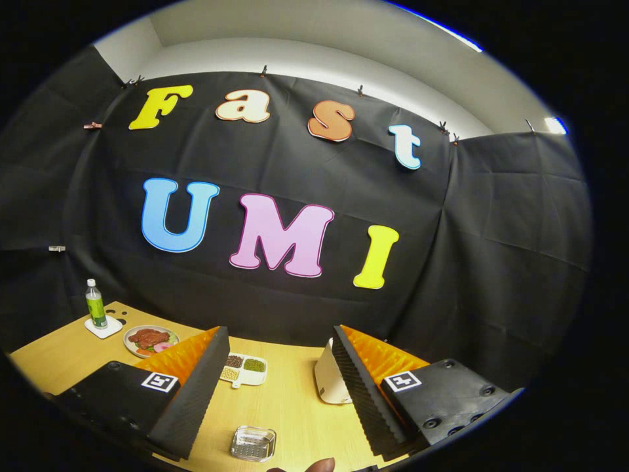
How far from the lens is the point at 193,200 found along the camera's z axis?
2.365 ft

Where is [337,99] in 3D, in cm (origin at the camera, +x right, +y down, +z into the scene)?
(14.7, -79.2, 87.6)

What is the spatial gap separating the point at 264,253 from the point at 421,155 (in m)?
0.980

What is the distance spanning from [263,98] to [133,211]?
82.0 centimetres

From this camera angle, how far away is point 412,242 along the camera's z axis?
952mm

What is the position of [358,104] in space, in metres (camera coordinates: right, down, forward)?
(0.253, -0.775, 0.899)

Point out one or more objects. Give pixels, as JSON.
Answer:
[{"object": "tabletop", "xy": [293, 407]}]

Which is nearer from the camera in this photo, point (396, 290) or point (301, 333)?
point (301, 333)

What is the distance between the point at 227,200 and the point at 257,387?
2.428ft

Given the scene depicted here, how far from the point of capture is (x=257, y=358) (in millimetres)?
588

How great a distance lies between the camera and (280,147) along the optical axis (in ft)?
2.616

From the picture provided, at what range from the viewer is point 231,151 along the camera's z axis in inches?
29.59

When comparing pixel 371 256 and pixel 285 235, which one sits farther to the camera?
pixel 371 256

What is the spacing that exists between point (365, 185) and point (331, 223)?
254mm

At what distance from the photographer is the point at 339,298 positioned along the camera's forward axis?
2.843ft

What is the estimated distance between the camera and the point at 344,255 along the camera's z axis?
868mm

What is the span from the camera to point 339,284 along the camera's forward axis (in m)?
0.866
